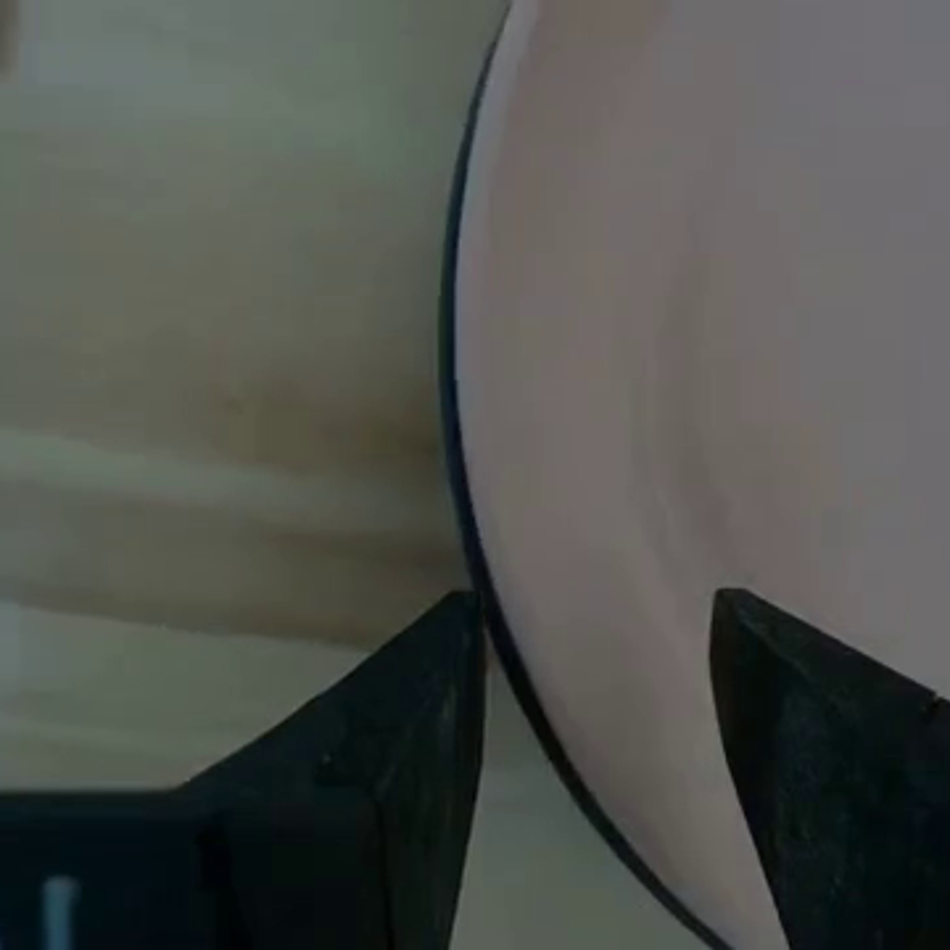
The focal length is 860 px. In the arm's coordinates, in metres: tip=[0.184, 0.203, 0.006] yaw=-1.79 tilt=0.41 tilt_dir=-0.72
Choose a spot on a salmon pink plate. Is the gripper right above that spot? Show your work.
Salmon pink plate: at (948, 373)
Going straight down, the gripper lands at: (584, 618)
Error right in the image ≈ 0.062 m
Error up in the image ≈ 0.037 m
Image right, in the arm's axes = (cos(yaw), sin(yaw)) = (cos(-1.79), sin(-1.79)) = (-0.217, -0.976)
Image up, in the arm's axes = (-sin(yaw), cos(yaw)) = (0.976, -0.217)
Move = error right * image right + error up * image up = 0.062 * (-0.217, -0.976) + 0.037 * (0.976, -0.217) = (0.023, -0.069) m
New position = tip + move = (0.184, 0.203) + (0.023, -0.069) = (0.207, 0.134) m
Length of the move = sqrt(0.023^2 + (-0.069)^2) = 0.073 m
Lined up (within 0.02 m)? 0.073 >= 0.02, so no
